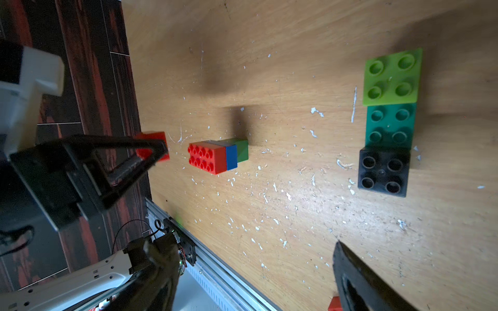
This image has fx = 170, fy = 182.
The long red brick at (156, 136): still ahead of the fingertips after they advance 0.06 m in the direction they face?

Yes

Figure out whether the long red brick at (156, 136) lies left or right of the hand.

left

To point directly at the long red brick at (156, 136), which way does the arm need to shift in the wrist camera view, upward or downward?

up

